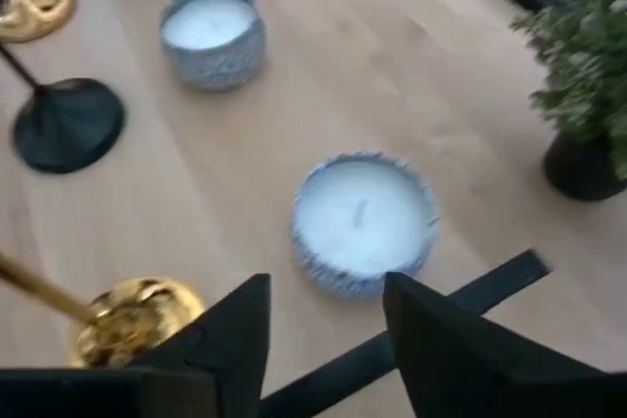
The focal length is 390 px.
**Which way should the white candle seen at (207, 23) slide to reach the nearer side edge of the photo, right or left?
a: right
b: left**
b

**If we cropped this photo down to only its left half, would the white candle still be in it?
a: yes
b: no**
a

